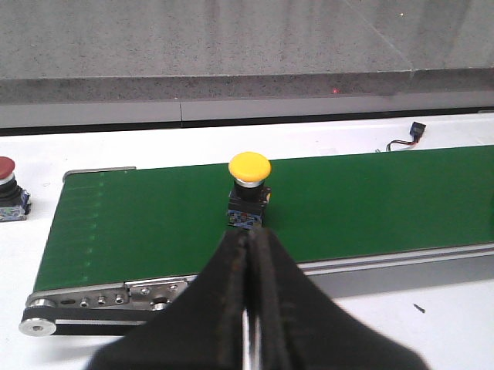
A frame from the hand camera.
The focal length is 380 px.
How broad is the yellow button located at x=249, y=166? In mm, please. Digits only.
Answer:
37
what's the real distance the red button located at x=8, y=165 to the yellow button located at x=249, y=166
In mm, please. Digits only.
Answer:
283
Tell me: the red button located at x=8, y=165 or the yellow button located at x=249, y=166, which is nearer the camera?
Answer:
yellow button
